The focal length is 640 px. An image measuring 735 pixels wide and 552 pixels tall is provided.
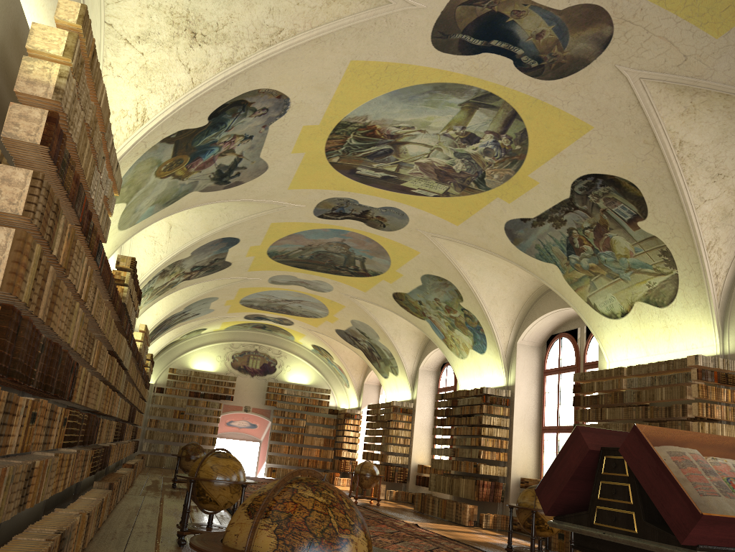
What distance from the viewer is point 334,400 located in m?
35.0

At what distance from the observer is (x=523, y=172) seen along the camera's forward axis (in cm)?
1248

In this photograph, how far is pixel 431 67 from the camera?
986 centimetres

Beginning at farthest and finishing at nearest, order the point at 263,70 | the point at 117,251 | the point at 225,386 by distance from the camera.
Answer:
1. the point at 225,386
2. the point at 117,251
3. the point at 263,70

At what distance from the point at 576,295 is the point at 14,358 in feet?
40.9

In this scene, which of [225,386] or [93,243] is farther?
[225,386]

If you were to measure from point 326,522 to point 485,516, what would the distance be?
14748 mm

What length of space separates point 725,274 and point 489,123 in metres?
5.09

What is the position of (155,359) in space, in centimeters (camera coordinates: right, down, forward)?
(-1088, 360, 3264)

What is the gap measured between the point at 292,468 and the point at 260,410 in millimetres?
3447

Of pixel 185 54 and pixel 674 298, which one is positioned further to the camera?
pixel 674 298

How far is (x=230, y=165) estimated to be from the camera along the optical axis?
12096 mm

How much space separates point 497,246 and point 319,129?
593 centimetres

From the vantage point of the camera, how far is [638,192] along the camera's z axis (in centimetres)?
1138

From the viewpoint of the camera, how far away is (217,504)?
970 cm

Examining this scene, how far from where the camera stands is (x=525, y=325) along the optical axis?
18.5m

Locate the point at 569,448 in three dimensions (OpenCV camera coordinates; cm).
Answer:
(165, 130, 519)

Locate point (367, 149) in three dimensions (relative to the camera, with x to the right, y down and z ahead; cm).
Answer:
(1, -277, 1271)

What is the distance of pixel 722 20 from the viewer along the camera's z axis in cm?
795

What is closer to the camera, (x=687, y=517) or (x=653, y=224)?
(x=687, y=517)

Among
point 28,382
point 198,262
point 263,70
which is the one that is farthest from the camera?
point 198,262

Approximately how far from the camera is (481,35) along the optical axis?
9059mm

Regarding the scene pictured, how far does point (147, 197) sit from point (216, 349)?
2342 cm
